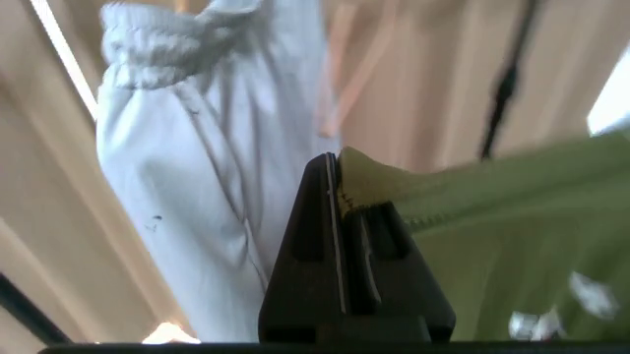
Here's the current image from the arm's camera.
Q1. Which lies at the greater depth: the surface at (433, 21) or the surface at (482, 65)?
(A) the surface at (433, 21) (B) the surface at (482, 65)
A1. B

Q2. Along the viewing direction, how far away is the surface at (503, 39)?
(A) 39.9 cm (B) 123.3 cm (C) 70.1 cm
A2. C

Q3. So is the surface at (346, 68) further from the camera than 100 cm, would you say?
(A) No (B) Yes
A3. A

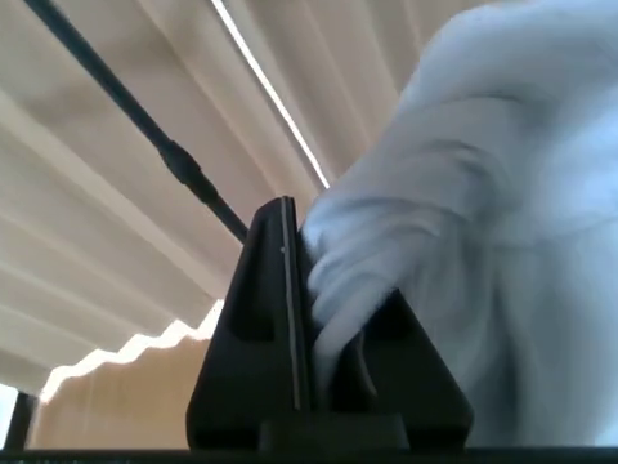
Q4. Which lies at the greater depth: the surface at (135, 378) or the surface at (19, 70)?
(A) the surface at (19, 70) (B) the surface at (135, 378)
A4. B

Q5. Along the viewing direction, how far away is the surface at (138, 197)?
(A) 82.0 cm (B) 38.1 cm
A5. A

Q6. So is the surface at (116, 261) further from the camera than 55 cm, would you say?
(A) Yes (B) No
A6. A

